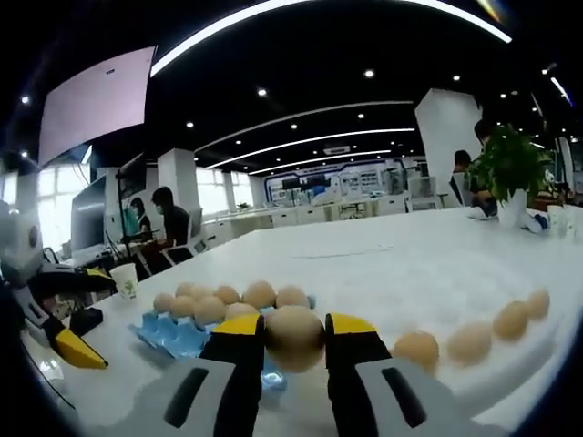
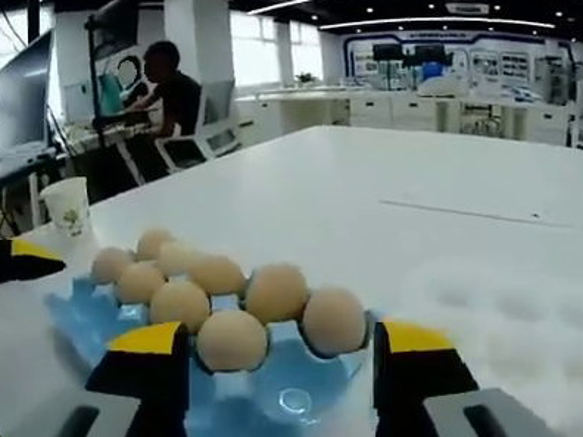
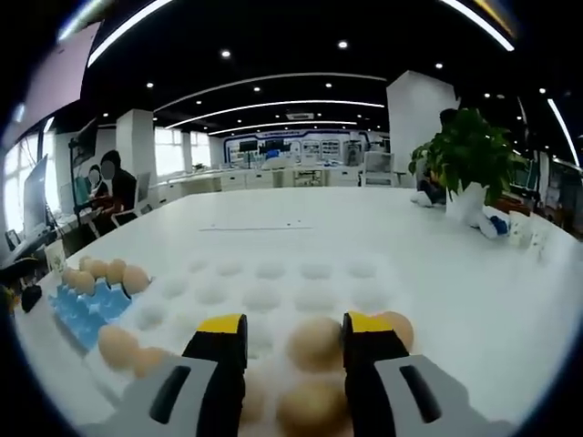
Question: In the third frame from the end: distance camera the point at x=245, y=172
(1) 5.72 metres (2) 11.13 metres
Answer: (1) 5.72 metres

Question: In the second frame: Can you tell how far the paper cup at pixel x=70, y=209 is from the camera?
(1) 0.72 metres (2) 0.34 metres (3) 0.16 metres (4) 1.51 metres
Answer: (2) 0.34 metres

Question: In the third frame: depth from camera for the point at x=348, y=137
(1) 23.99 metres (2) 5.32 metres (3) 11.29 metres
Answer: (2) 5.32 metres

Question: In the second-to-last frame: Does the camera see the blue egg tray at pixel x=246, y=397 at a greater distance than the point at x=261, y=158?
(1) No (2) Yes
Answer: (1) No

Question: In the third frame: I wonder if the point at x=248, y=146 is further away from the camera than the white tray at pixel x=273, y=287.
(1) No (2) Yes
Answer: (2) Yes

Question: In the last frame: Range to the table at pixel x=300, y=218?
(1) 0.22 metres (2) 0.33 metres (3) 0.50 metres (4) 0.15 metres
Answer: (3) 0.50 metres

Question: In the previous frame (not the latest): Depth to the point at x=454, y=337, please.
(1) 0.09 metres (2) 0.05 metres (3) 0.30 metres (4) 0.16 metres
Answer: (4) 0.16 metres

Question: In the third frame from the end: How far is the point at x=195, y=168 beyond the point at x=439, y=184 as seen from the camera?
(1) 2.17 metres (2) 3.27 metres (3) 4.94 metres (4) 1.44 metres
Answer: (4) 1.44 metres

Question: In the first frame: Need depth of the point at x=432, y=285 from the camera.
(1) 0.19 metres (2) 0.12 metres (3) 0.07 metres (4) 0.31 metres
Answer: (1) 0.19 metres

